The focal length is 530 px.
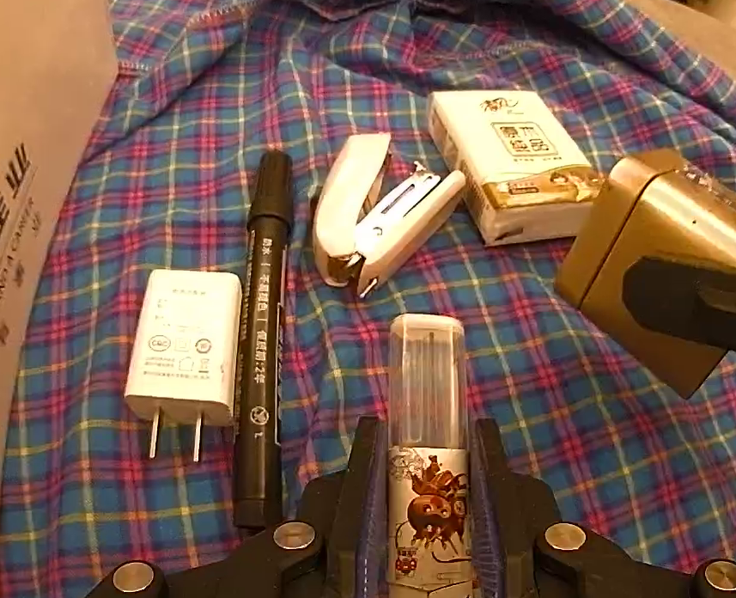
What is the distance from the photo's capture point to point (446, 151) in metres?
0.209

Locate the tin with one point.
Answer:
(672,244)

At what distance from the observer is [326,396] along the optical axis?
157 mm

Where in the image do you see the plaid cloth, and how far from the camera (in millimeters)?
(603,502), 149 millimeters

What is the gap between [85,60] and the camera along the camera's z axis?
6.94 inches

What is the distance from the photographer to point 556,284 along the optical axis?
0.458 feet

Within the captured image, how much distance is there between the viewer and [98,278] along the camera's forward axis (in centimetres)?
17.1

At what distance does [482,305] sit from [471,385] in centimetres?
3.1

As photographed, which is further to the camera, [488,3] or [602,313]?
[488,3]

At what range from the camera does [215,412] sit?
14.1cm

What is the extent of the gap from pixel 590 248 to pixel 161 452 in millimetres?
134

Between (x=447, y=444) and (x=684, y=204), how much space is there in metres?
0.081

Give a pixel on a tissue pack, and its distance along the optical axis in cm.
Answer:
[513, 162], 19.0 cm

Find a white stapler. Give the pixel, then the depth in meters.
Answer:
(375,210), 0.178 meters

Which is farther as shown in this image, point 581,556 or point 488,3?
point 488,3

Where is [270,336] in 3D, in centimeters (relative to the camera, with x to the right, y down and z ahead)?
(-3.0, 1.1, 15.8)

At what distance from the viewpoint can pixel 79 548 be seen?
0.117 m

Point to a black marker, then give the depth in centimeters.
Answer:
(264,330), 15.7 centimeters

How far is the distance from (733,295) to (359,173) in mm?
127

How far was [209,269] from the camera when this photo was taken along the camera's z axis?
0.178 metres

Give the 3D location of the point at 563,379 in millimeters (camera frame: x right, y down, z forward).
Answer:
(67, 28, 172)

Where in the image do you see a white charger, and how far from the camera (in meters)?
[182,351], 0.142 meters

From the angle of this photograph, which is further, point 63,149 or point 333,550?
point 63,149
